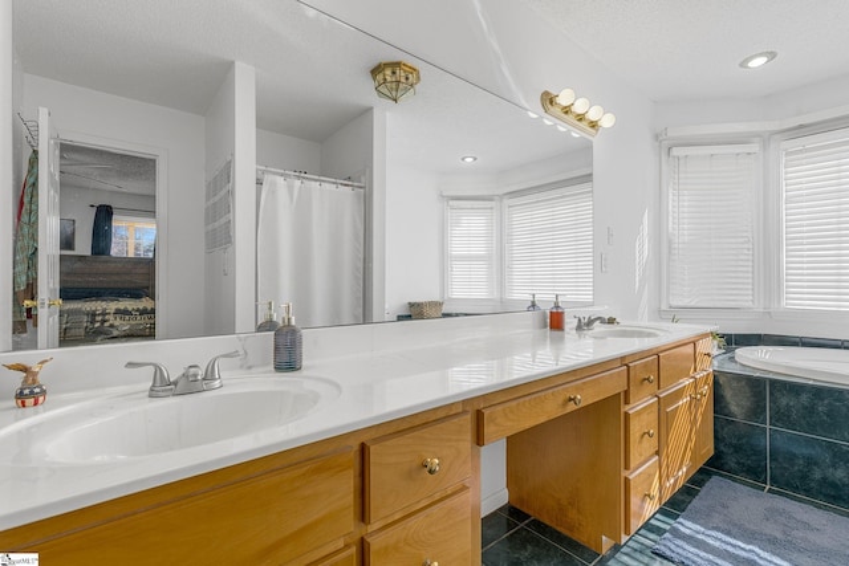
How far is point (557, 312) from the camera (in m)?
2.109
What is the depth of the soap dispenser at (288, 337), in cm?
112.7
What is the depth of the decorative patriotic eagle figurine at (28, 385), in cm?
81.9
